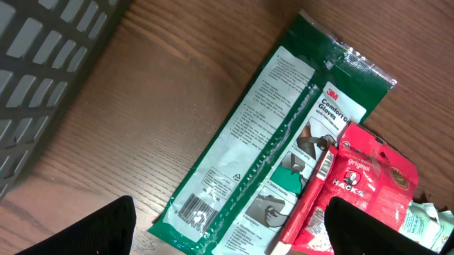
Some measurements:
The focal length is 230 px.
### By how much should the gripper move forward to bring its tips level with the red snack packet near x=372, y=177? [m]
0.13 m

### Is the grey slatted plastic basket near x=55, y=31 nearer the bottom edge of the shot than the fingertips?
no

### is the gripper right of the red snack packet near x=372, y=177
no

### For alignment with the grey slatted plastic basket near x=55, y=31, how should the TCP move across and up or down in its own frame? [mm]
left by 121 mm, up by 63 mm

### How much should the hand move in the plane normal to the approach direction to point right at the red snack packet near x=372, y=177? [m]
right by 0.16 m, down by 0.09 m

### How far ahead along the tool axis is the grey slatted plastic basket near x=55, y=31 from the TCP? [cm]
10 cm

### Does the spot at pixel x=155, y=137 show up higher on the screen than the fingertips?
yes

